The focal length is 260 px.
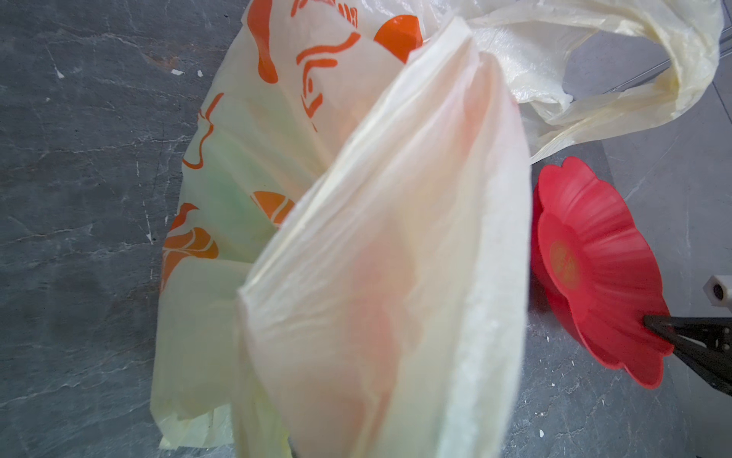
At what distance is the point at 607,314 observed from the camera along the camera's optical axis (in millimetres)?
346

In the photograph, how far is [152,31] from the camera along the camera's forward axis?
182 mm

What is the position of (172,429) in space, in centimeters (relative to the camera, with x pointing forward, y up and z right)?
(13.1, -10.1, -9.9)

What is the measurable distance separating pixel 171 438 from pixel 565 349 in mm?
426

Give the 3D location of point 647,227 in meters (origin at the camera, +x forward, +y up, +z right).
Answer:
(0.593, -0.020, 0.656)

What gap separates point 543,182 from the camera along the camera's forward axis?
326 mm

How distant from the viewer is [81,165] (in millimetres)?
146

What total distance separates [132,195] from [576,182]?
486mm

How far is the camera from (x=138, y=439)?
13.2cm

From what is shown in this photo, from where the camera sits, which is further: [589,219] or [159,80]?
[589,219]

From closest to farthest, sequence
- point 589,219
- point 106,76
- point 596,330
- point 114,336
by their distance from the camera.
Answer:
point 114,336 < point 106,76 < point 596,330 < point 589,219

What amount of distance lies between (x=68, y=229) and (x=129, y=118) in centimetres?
7.1

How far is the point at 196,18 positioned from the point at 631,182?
893 mm

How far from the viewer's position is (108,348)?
0.134 meters

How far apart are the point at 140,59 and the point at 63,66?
38 millimetres

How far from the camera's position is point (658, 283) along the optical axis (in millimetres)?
350

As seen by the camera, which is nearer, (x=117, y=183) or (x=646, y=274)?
(x=117, y=183)

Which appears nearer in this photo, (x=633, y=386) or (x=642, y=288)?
(x=642, y=288)

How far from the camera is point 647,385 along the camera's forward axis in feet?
0.929

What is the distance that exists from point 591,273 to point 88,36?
1.905 ft

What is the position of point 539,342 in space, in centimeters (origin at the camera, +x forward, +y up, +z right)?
(31.7, -14.4, 21.5)

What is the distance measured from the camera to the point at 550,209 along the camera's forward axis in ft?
1.181

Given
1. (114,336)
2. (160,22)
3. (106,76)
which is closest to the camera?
(114,336)
